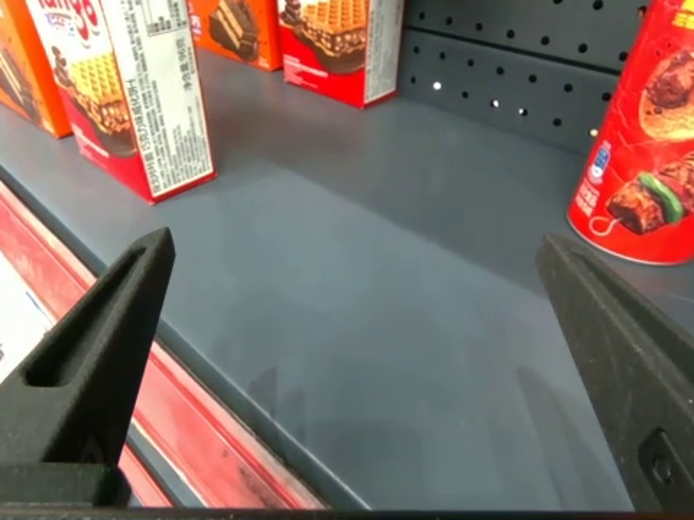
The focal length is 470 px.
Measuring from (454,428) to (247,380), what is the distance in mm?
88

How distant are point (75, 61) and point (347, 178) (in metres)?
0.18

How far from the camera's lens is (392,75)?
42.1 cm

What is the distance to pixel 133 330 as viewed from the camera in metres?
0.10

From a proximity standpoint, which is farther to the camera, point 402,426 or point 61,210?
point 61,210

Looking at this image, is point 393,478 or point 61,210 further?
point 61,210

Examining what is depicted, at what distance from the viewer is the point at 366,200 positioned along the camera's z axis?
0.30m

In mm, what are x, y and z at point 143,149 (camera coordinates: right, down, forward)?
(-119, -65, 271)

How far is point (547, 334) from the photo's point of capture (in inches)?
9.15

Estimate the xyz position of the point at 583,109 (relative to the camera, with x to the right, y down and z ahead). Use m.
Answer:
(0.169, -0.109, 0.347)

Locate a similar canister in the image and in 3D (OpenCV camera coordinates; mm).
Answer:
(674, 145), at (155, -55, 231)

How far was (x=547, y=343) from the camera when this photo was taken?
0.23 meters

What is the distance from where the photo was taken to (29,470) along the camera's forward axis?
0.195 ft

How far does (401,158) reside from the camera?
346 millimetres

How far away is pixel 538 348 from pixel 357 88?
0.27 m

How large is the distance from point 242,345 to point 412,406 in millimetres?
80

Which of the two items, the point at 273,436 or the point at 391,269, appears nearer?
the point at 273,436

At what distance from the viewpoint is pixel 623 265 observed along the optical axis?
275mm
